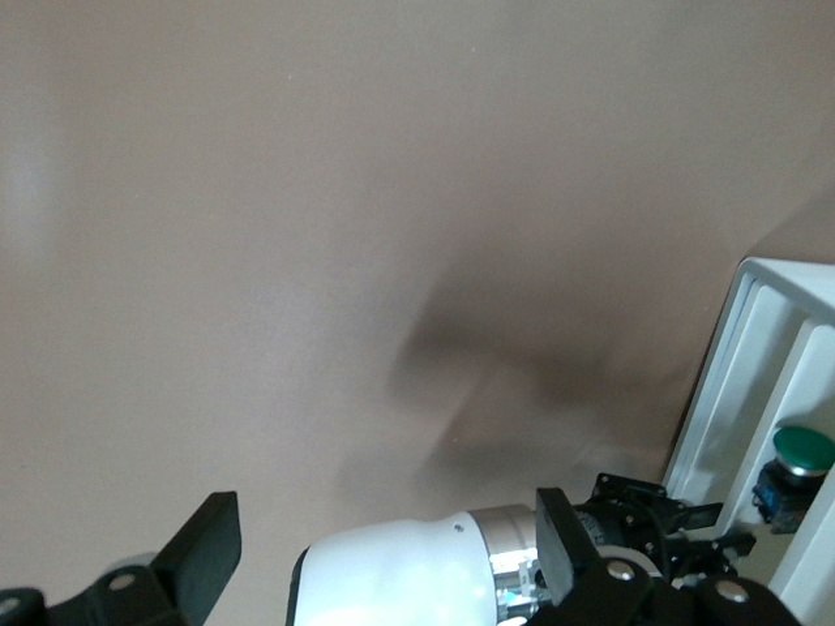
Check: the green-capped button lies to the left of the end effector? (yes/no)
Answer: No.
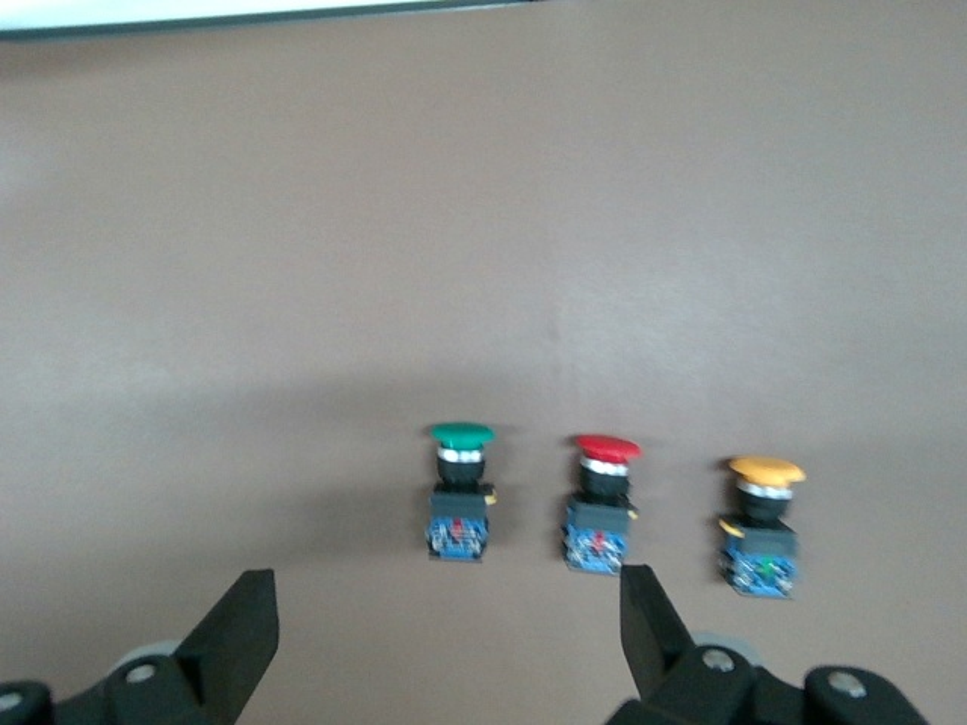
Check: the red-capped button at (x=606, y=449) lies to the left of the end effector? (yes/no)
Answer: No.
